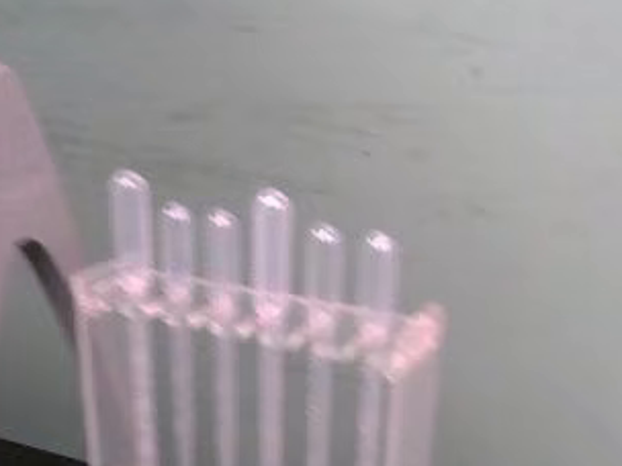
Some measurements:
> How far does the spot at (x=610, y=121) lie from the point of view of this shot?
about 63 centimetres
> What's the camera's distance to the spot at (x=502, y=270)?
about 70 centimetres
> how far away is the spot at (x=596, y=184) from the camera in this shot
about 65 centimetres
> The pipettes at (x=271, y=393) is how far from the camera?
about 34 centimetres
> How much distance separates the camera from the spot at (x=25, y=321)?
about 94 centimetres
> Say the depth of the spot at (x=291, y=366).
about 81 centimetres
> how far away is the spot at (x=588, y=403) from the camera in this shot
about 70 centimetres
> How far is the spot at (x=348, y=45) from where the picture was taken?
about 70 centimetres
